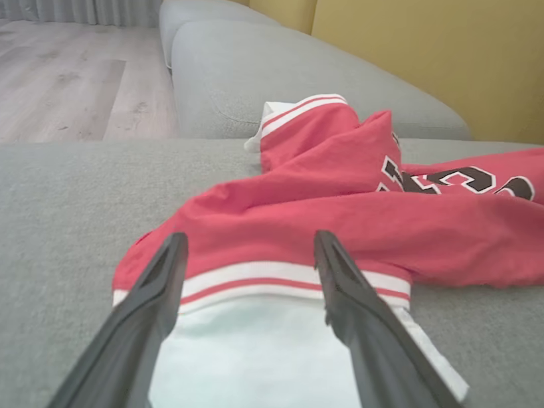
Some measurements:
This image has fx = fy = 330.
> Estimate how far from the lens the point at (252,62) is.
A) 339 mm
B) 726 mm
B
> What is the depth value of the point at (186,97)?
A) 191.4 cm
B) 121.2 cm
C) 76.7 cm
C
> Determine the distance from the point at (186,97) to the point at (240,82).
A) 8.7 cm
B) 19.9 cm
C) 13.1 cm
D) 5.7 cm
B
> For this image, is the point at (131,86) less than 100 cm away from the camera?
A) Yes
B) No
B
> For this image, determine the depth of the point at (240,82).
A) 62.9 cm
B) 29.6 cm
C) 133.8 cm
A
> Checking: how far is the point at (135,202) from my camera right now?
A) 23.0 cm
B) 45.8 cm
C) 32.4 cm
A
